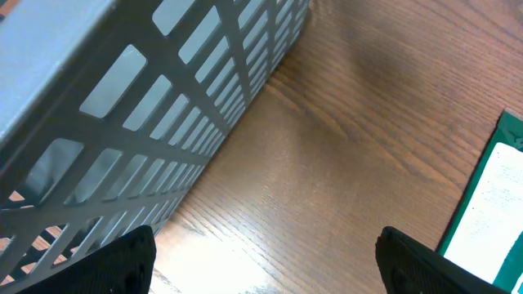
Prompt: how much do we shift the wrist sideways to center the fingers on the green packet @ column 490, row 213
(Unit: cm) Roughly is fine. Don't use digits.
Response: twenty-four centimetres right

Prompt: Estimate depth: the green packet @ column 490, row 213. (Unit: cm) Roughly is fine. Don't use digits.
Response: twenty-seven centimetres

